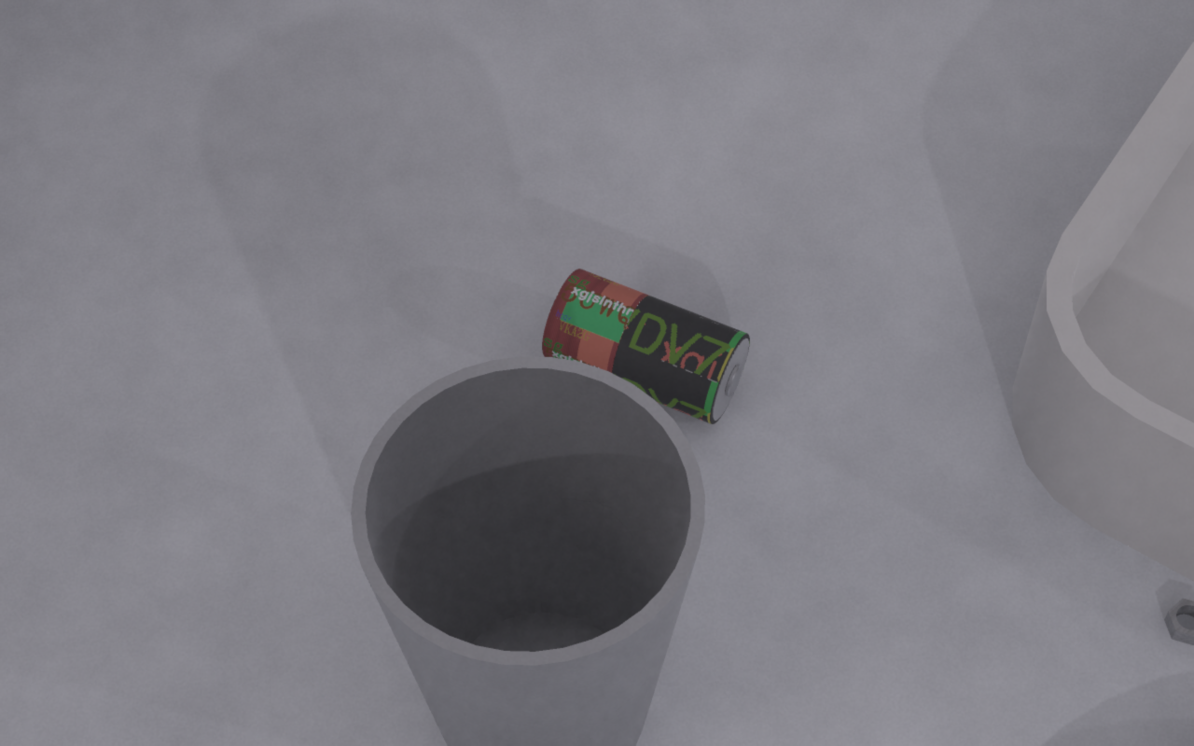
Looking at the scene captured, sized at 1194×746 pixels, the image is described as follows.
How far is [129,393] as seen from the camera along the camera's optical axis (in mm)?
573

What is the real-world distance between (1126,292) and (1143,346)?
0.018 meters

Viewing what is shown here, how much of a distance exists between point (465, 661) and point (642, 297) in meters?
0.163

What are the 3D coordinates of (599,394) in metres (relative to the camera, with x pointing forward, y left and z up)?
(0.459, -0.001, -0.005)

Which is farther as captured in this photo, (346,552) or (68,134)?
(68,134)

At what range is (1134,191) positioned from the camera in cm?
56.2

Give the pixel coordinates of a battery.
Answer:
(647, 344)

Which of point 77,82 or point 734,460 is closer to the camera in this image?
point 734,460

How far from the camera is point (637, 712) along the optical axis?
482 mm

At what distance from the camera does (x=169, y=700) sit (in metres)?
0.523

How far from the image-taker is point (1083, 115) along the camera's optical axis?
2.048 feet

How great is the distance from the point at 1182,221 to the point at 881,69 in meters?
0.101

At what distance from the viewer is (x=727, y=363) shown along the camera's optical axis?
0.547 metres

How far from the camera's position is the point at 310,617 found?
536mm

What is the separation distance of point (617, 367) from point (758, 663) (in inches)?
3.41

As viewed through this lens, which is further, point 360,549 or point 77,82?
point 77,82

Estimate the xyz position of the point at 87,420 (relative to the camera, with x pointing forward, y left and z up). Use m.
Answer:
(0.569, 0.138, -0.013)

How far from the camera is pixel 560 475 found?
0.486m
